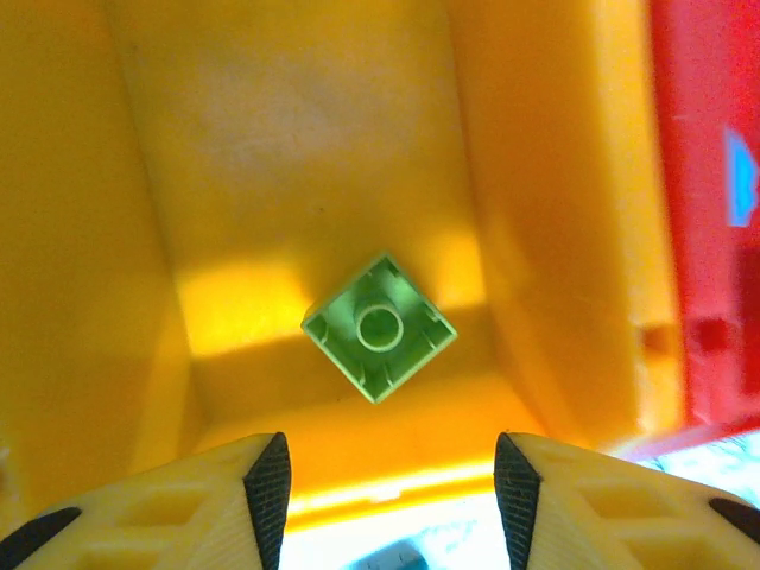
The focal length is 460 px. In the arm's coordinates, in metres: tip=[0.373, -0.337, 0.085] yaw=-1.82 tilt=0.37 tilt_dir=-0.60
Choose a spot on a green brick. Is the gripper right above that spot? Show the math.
Green brick: pixel (378, 329)
Going straight down, the gripper lands at: (374, 393)
Gap right in the picture ≈ 0.003 m
Gap up in the picture ≈ 0.018 m
Picture right, in the arm's axes = (cos(yaw), sin(yaw)) = (cos(-1.82), sin(-1.82)) = (-0.247, -0.969)
Picture up, in the arm's axes = (-sin(yaw), cos(yaw)) = (0.969, -0.247)
Move = gap right · picture right + gap up · picture up = 0.003 · (-0.247, -0.969) + 0.018 · (0.969, -0.247) = (0.017, -0.007) m
Goal = tip + move = (0.373, -0.337) + (0.017, -0.007) = (0.390, -0.344) m
Length of the move = √(0.017² + (-0.007)²) = 0.018 m
Lined up (within 0.02 m)? 0.018 < 0.02, so yes
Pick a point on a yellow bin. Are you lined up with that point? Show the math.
Yellow bin: pixel (211, 157)
Going straight down, the gripper lands at: (374, 393)
Gap right in the picture ≈ -0.045 m
Gap up in the picture ≈ 0.069 m
Picture right, in the arm's axes = (cos(yaw), sin(yaw)) = (cos(-1.82), sin(-1.82)) = (-0.247, -0.969)
Picture up, in the arm's axes = (-sin(yaw), cos(yaw)) = (0.969, -0.247)
Move = gap right · picture right + gap up · picture up = -0.045 · (-0.247, -0.969) + 0.069 · (0.969, -0.247) = (0.078, 0.027) m
Goal = tip + move = (0.373, -0.337) + (0.078, 0.027) = (0.451, -0.310) m
Length of the move = √(0.078² + 0.027²) = 0.083 m
Lined up (within 0.02 m)? 0.083 ≥ 0.02, so no
